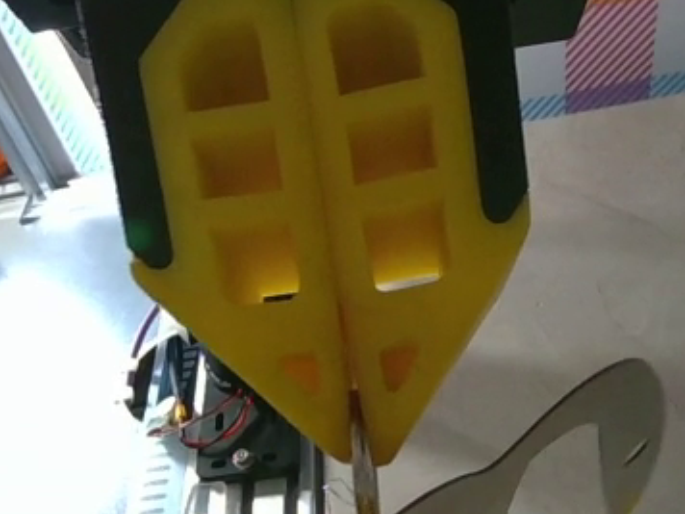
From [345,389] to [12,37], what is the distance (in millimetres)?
730

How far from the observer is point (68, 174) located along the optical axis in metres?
0.824

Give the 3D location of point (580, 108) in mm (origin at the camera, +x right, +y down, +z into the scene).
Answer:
(249, -155, 799)

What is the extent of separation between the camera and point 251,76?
0.096 m

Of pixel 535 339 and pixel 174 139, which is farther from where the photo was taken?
pixel 535 339

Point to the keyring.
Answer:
(360, 484)

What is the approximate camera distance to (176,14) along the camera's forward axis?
0.091 meters

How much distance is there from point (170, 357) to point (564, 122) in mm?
425

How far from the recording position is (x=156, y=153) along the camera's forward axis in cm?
9.3

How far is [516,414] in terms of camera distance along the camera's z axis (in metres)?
0.497

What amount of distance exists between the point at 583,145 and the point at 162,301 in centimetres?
65.6

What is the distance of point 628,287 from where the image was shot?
560mm

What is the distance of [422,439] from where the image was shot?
1.629ft

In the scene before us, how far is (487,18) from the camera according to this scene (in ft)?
0.295

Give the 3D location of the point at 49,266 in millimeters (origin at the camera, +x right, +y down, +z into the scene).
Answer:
(-279, 9, 716)

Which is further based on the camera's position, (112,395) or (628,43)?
(628,43)

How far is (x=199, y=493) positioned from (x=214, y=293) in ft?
1.441

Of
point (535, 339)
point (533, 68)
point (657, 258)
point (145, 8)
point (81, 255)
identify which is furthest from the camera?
point (533, 68)
